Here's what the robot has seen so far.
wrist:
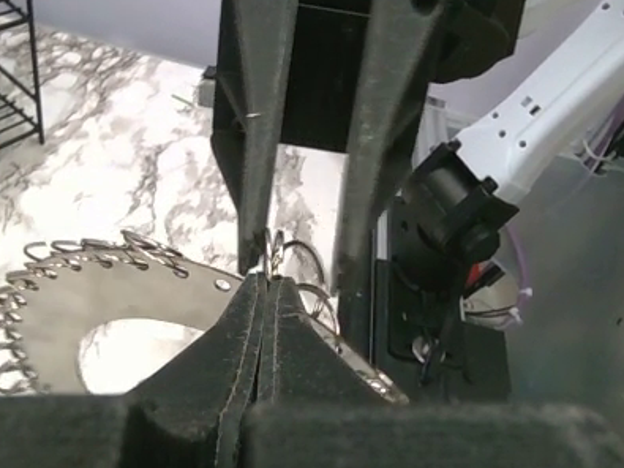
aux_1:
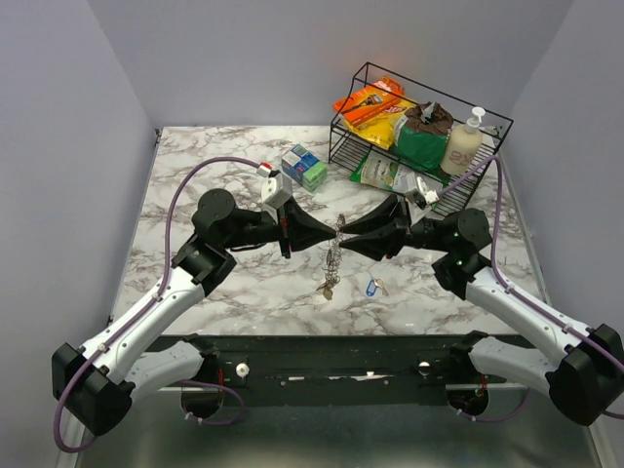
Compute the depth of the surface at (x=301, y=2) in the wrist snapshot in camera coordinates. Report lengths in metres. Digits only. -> 0.186
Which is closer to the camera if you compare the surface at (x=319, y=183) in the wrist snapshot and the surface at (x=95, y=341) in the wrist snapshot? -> surface at (x=95, y=341) in the wrist snapshot
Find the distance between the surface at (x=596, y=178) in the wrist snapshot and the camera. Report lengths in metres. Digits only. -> 0.809
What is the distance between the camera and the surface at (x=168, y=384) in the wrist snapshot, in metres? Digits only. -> 0.083
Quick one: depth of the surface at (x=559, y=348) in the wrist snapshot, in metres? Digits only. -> 0.604
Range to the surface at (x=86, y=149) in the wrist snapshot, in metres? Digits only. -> 0.614
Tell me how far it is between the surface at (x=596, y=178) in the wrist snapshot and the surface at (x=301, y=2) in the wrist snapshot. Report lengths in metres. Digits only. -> 0.726
